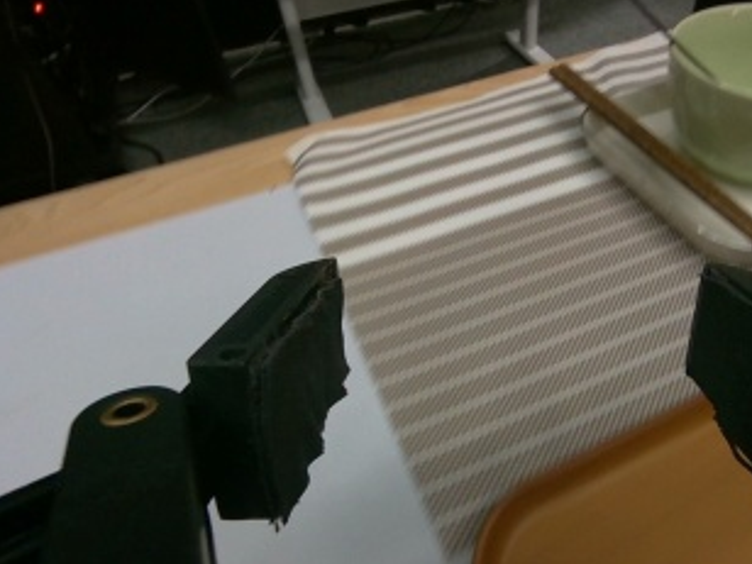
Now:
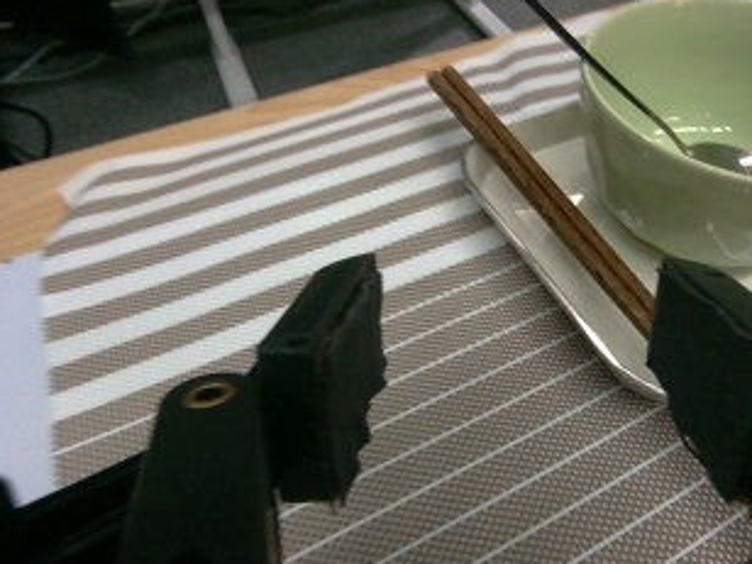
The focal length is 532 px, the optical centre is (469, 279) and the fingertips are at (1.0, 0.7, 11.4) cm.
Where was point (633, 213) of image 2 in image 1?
[708, 149]
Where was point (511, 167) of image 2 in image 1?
[618, 123]
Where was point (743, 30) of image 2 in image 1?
out of view
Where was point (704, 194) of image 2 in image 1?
out of view
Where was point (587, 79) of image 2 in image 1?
[675, 55]
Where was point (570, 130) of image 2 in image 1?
[656, 104]
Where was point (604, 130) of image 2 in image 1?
[688, 84]
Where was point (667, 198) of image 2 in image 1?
[733, 131]
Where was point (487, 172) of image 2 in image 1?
[599, 129]
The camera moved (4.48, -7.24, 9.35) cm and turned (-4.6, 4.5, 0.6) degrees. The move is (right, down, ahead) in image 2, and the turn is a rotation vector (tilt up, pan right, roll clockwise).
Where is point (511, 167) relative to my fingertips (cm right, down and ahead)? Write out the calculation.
In image 1: (618, 123)
Lens distortion: small
Corrected for the turn = (618, 123) rotated by (4.6, -4.5, -0.6) degrees = (575, 77)
Parallax in y = 77 − 167 = -90 px
Pixels from centre = 77 − 279 = -202 px
Depth = (focal length × move down − pixels from centre × move ahead) / parallax = (532 × (-7.24) − (-202) × 9.35) / (-90) = (-3851.68 − (-1888.7)) / (-90) = -1962.98 / (-90) = 21.8 cm
Right of the camera = (x − centre x) × depth / focal length = (511 − 469) × 21.8 / 532 = 1.7 cm
Down from the camera = (y − centre y) × depth / focal length = (167 − 279) × 21.8 / 532 = -4.6 cm
From the fingertips = (right, down, depth) − fingertips = (1.7, -4.6, 21.8) − (1.0, 0.7, 11.4) = (0.7, -5.3, 10.4) cm
Between the fingers? no
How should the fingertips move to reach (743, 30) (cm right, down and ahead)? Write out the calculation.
In image 1: out of view, so can't triangulate
Estimated depth ≈ 22.1 cm
Right of the camera = (x − centre x) × depth / focal length = (743 − 469) × 22.1 / 532 = 11.4 cm
Down from the camera = (y − centre y) × depth / focal length = (30 − 279) × 22.1 / 532 = -10.3 cm
From the fingertips = (right, down, depth) − fingertips = (11.4, -10.3, 22.1) − (1.0, 0.7, 11.4) = (10.4, -11.0, 10.7) cm
Between the fingers? no
